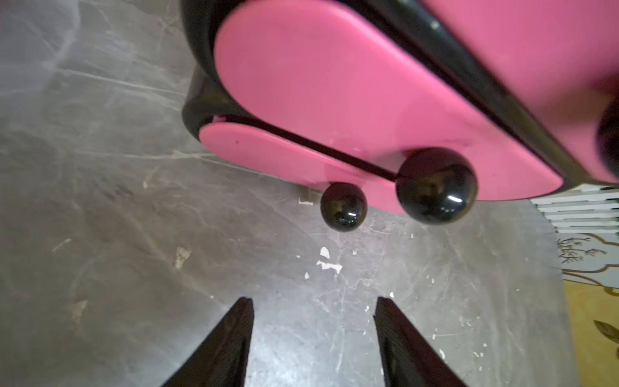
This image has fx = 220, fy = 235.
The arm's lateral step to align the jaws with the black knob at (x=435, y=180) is 0.045 m right.
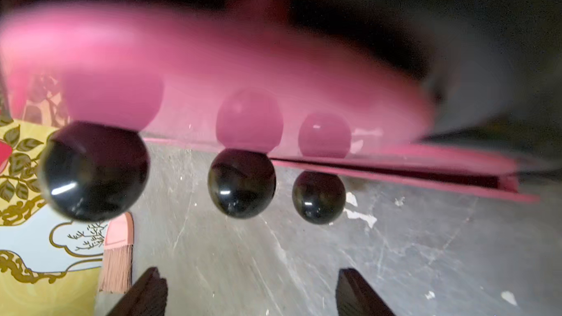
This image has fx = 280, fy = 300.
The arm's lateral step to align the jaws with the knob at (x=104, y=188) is 0.045 m left.
